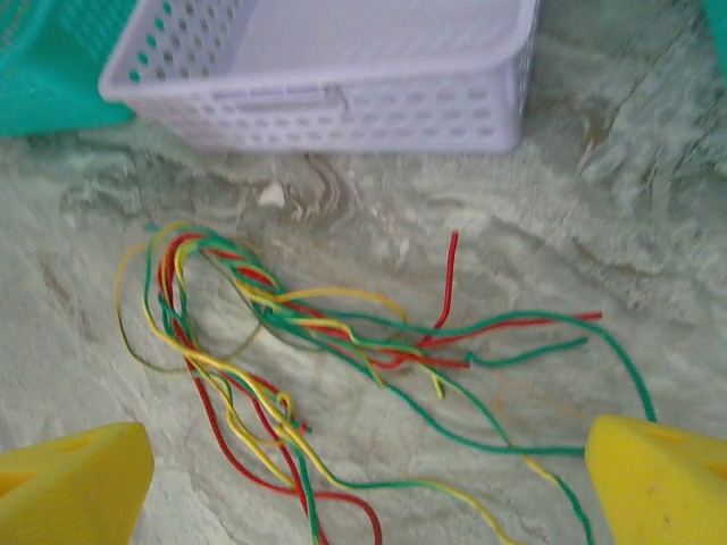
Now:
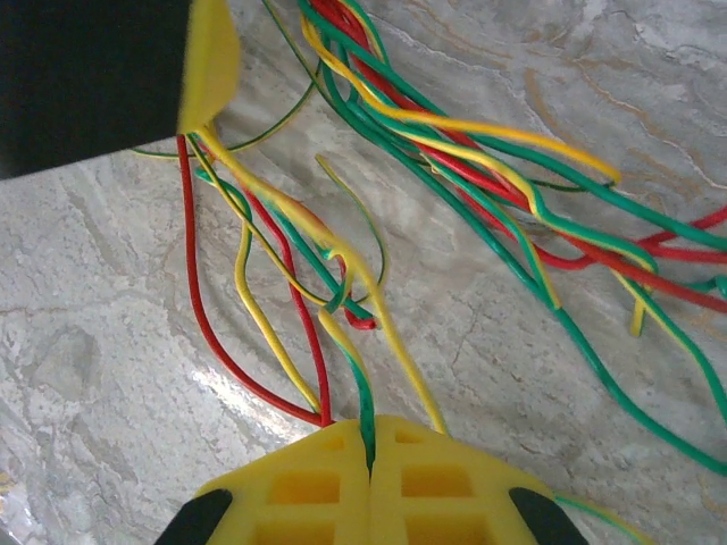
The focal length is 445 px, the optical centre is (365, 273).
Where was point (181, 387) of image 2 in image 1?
[201, 528]
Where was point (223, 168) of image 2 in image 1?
[218, 373]
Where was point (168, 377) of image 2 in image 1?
[192, 522]
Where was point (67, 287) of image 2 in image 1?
hidden
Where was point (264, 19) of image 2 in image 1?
[234, 282]
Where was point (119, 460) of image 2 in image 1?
out of view
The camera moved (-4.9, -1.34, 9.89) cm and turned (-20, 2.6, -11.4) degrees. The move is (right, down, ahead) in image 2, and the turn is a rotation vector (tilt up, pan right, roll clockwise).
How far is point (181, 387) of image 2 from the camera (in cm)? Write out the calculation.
In image 1: (201, 528)
Lens distortion: small
Without the rotation = (201, 528) rotated by (20, -2.6, 11.4) degrees = (169, 319)
Disparity in y = 319 − 387 = -68 px
Pixels from centre = 319 − 273 = 46 px
Depth = (focal length × move down − pixels from centre × move ahead) / disparity = (445 × (-1.34) − 46 × 9.89) / (-68) = (-596.3 − 454.94) / (-68) = -1051.24 / (-68) = 15.5 cm
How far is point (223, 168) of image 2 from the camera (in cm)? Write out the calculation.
In image 1: (218, 373)
Lens distortion: small
Without the rotation = (218, 373) rotated by (20, -2.6, 11.4) degrees = (194, 184)
Disparity in x = 194 − 223 = -29 px
Pixels from centre = 194 − 365 = -171 px
Depth = (focal length × move right − pixels from centre × move ahead) / disparity = (445 × (-4.9) − (-171) × 9.89) / (-29) = (-2180.5 − (-1691.19)) / (-29) = -489.31 / (-29) = 16.9 cm
